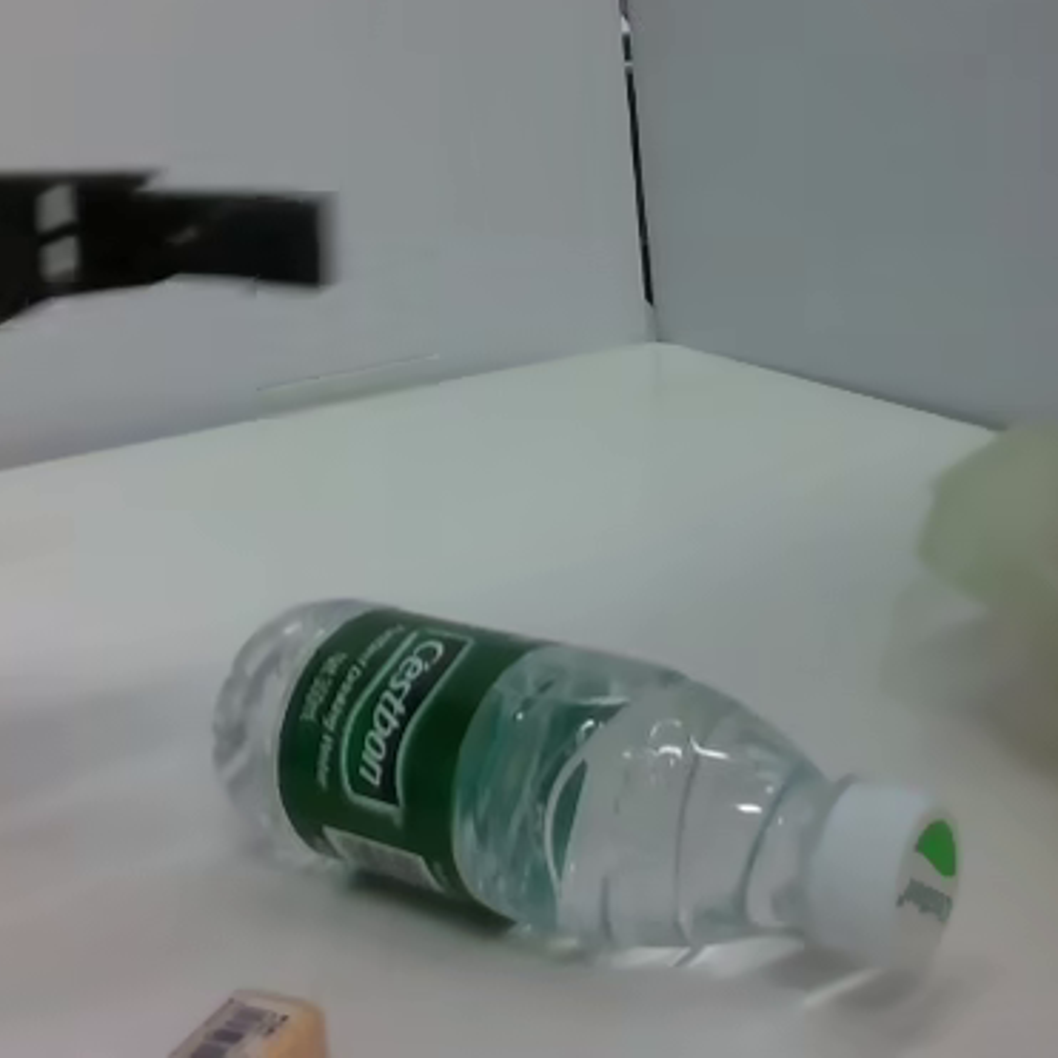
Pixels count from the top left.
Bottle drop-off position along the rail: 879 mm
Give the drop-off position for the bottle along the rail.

The bottle's drop-off position along the rail is 879 mm.

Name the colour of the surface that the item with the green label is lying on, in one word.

White

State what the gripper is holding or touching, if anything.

The gripper isn't holding or touching anything.

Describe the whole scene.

A clear plastic water bottle with a green label and a white cap lies on its side on a white surface, with plain grey-white walls meeting in a corner behind it. A black gripper part reaches in from the left, and a blurry pale green object is at the right edge. Part of a small orange item with a printed label shows at the bottom.

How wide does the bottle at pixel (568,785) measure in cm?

6.1 centimeters

